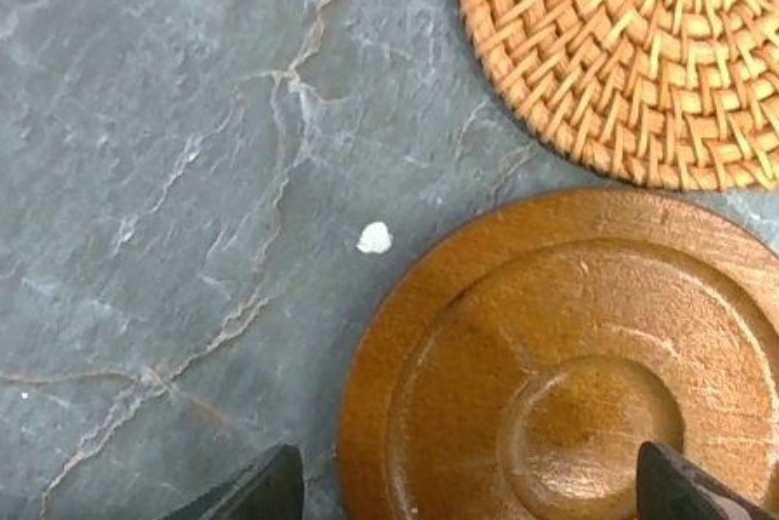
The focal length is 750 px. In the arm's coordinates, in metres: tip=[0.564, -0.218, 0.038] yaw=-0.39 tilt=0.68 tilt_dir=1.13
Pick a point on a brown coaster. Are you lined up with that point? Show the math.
Brown coaster: pixel (588, 425)
Spot straight below the gripper: (464, 439)
Gap right in the picture ≈ 0.027 m
Gap up in the picture ≈ 0.002 m
Picture right, in the arm's axes = (cos(yaw), sin(yaw)) = (cos(-0.39), sin(-0.39)) = (0.925, -0.380)
Picture up, in the arm's axes = (-sin(yaw), cos(yaw)) = (0.380, 0.925)
Move = gap right × picture right + gap up × picture up = 0.027 × (0.925, -0.380) + 0.002 × (0.380, 0.925) = (0.026, -0.008) m
Target = tip + move = (0.564, -0.218) + (0.026, -0.008) = (0.590, -0.226) m
Length of the move = √(0.026² + (-0.008)²) = 0.027 m
Lined up (within 0.02 m)? 0.027 ≥ 0.02, so no
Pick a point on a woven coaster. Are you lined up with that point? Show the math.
Woven coaster: pixel (699, 49)
Spot straight below the gripper: (464, 439)
Gap right in the picture ≈ 0.048 m
Gap up in the picture ≈ 0.079 m
Picture right, in the arm's axes = (cos(yaw), sin(yaw)) = (cos(-0.39), sin(-0.39)) = (0.925, -0.380)
Picture up, in the arm's axes = (-sin(yaw), cos(yaw)) = (0.380, 0.925)
Move = gap right × picture right + gap up × picture up = 0.048 × (0.925, -0.380) + 0.079 × (0.380, 0.925) = (0.074, 0.055) m
Target = tip + move = (0.564, -0.218) + (0.074, 0.055) = (0.638, -0.163) m
Length of the move = √(0.074² + 0.055²) = 0.092 m
Lined up (within 0.02 m)? 0.092 ≥ 0.02, so no
